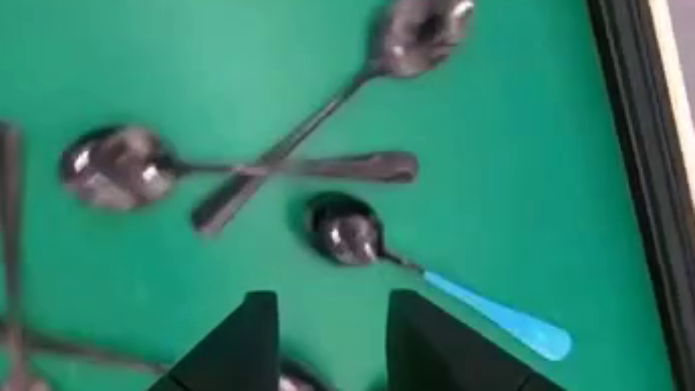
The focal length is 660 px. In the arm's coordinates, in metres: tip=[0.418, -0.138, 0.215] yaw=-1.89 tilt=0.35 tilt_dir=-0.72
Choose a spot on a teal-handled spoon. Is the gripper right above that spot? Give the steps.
Teal-handled spoon: at (428, 271)
Spot straight below the gripper: (220, 231)
Offset right in the picture: about 0.108 m
Offset up in the picture: about -0.021 m
Picture right, in the arm's axes = (cos(yaw), sin(yaw)) = (cos(-1.89), sin(-1.89)) = (-0.314, -0.949)
Picture up, in the arm's axes = (-sin(yaw), cos(yaw)) = (0.949, -0.314)
Move = offset right * picture right + offset up * picture up = 0.108 * (-0.314, -0.949) + (-0.021) * (0.949, -0.314) = (-0.054, -0.096) m
Target = tip + move = (0.418, -0.138) + (-0.054, -0.096) = (0.364, -0.234) m
Length of the move = sqrt((-0.054)^2 + (-0.096)^2) = 0.110 m
Lined up (within 0.02 m)? 0.110 >= 0.02, so no
